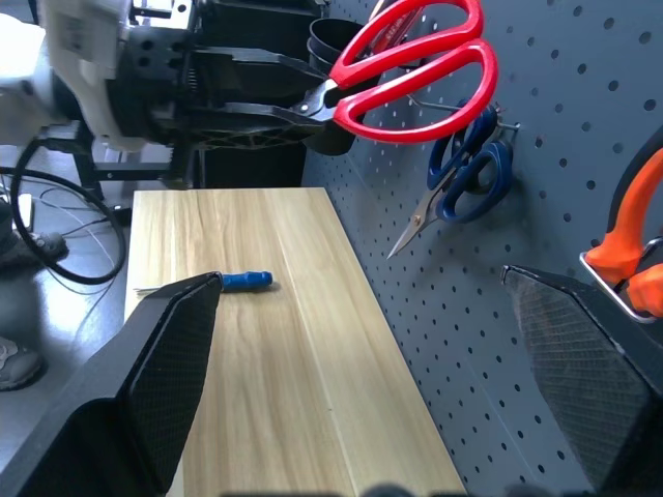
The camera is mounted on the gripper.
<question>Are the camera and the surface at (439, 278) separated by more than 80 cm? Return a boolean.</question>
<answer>false</answer>
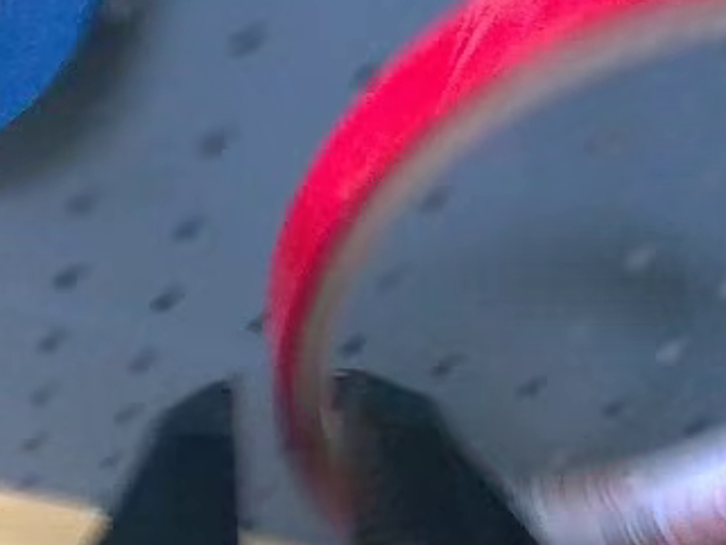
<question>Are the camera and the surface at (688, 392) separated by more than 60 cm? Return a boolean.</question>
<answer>false</answer>
